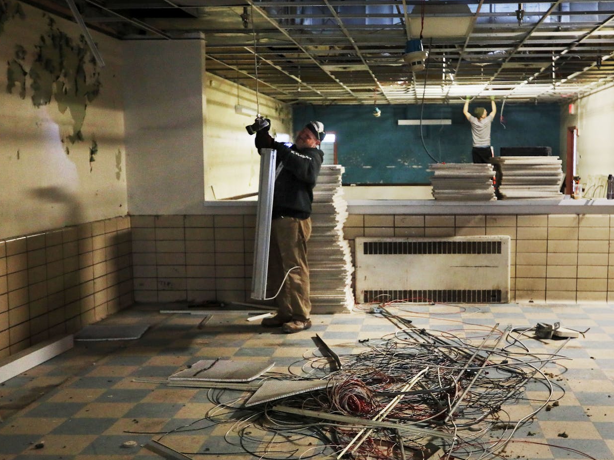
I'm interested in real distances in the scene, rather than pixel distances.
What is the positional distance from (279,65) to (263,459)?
648 cm

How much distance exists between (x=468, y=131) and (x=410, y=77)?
6029 mm

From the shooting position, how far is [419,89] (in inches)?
455

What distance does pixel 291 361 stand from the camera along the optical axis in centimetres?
448

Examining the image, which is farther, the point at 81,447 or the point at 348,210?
the point at 348,210

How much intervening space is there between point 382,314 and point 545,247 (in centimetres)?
179

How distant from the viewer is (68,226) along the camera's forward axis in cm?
530

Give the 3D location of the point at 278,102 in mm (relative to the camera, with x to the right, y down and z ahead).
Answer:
(-647, -2891, 13880)

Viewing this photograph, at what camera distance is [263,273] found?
4.66 meters

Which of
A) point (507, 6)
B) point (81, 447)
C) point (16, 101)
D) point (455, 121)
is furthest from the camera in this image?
point (455, 121)

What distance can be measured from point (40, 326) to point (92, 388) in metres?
1.18

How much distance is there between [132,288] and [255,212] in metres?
1.51

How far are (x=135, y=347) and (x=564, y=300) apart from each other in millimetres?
4095

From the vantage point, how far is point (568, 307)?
5.96 meters

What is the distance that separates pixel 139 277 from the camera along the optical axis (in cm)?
639

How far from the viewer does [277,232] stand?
541cm

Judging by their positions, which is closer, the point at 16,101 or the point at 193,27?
the point at 16,101

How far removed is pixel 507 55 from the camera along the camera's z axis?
7771 mm

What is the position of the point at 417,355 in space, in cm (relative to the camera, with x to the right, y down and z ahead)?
(78, 89, 436)

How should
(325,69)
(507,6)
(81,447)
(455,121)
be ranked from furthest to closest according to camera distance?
(455,121)
(325,69)
(507,6)
(81,447)

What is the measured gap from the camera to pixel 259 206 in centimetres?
462

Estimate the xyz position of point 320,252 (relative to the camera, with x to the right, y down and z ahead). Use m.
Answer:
(0.13, 0.22, 5.85)
